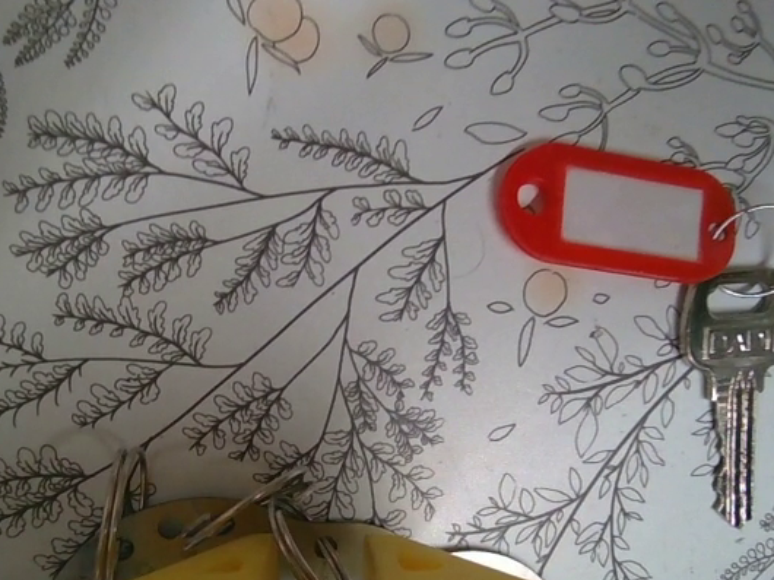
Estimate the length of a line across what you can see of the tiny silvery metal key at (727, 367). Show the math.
Real size ≈ 5.2 cm
Edges: (727, 272), (727, 520)
Size in pixels = 520 - 272 = 248 px
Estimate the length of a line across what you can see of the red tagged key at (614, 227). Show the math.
Real size ≈ 2.2 cm
Edges: (606, 271), (628, 156)
Size in pixels = √((628 - 606)² + (271 - 156)²) = 117 px
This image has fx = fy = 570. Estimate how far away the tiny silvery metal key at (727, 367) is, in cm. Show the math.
Depth = focal length × real size / size in pixels = 570 × 5.2 / 248 = 12.0 cm
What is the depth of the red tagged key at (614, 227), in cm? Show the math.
Depth = focal length × real size / size in pixels = 570 × 2.2 / 117 = 10.7 cm
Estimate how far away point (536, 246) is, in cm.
10.3
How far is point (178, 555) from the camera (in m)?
0.102
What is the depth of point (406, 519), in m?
0.108
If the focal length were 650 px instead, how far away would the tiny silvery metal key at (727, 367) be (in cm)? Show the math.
Depth = focal length × real size / size in pixels = 650 × 5.2 / 248 = 13.6 cm
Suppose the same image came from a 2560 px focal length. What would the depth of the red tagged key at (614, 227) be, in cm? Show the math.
Depth = focal length × real size / size in pixels = 2560 × 2.2 / 117 = 48.1 cm
